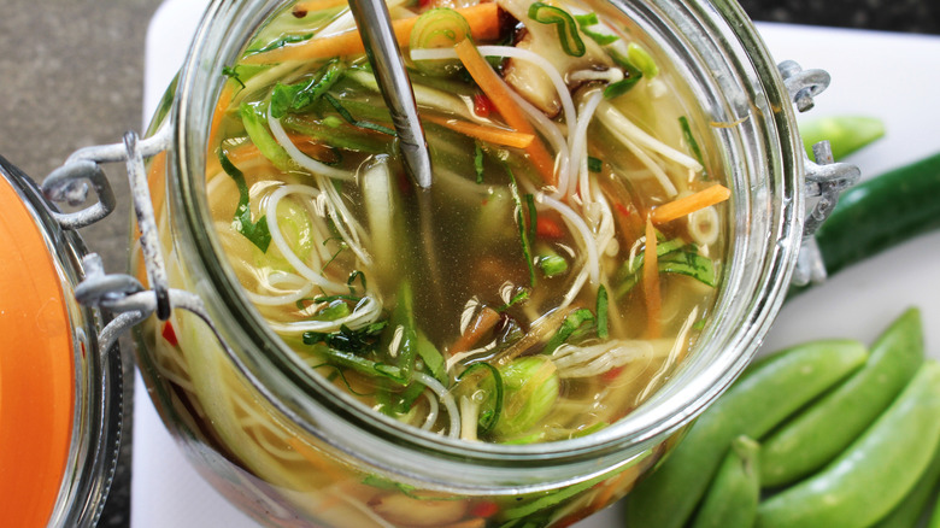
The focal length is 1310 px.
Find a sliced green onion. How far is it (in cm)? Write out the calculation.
Position in the image: (245, 207)
Endpoints: (221, 148), (264, 252)
Apparent size = √((264 − 221)² + (252 − 148)²) = 113 px
Actual size ≈ 1.9 cm
Distance = focal length × actual size ÷ apparent size = 1310 × 1.9 ÷ 113 = 22.0 cm
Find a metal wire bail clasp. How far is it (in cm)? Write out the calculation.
Position in the image: (95, 275)
Endpoints: (98, 147), (139, 321)
Apparent size = √((139 − 98)² + (321 − 147)²) = 179 px
Actual size ≈ 2.7 cm
Distance = focal length × actual size ÷ apparent size = 1310 × 2.7 ÷ 179 = 19.8 cm
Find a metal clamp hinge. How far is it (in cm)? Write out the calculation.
Position in the image: (816, 174)
Endpoints: (809, 70), (818, 282)
Apparent size = √((818 − 809)² + (282 − 70)²) = 212 px
Actual size ≈ 3.9 cm
Distance = focal length × actual size ÷ apparent size = 1310 × 3.9 ÷ 212 = 24.1 cm
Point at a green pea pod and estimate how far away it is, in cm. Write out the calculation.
Position in the image: (845, 406)
Endpoints: (763, 485), (922, 332)
Apparent size = √((922 − 763)² + (485 − 332)²) = 221 px
Actual size ≈ 5.0 cm
Distance = focal length × actual size ÷ apparent size = 1310 × 5.0 ÷ 221 = 29.6 cm
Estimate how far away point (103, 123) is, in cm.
31.9
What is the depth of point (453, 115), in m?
0.237
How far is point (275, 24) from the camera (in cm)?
23.5
